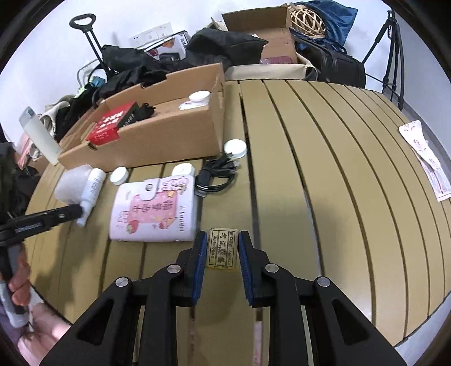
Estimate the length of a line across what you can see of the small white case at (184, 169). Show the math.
Real span ≈ 2.9 cm
Edges: (172, 169), (195, 170)
Span in pixels = sqrt((195 - 172)^2 + (170 - 169)^2) = 23 px
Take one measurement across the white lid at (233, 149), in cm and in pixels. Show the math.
Real span ≈ 2.9 cm
Edges: (223, 149), (246, 149)
Span in pixels = 246 - 223 = 23 px
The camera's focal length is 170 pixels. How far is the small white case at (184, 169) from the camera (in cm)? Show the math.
Depth = focal length * real span / span in pixels = 170 * 2.9 / 23 = 21.4 cm
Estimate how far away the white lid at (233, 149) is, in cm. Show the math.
Depth = focal length * real span / span in pixels = 170 * 2.9 / 23 = 21.4 cm
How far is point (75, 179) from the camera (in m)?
0.208
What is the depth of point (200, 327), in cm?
11.6
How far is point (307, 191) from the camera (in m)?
0.172
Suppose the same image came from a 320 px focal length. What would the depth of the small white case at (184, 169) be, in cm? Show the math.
Depth = focal length * real span / span in pixels = 320 * 2.9 / 23 = 40.3 cm
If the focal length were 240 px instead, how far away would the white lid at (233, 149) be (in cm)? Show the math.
Depth = focal length * real span / span in pixels = 240 * 2.9 / 23 = 30.3 cm
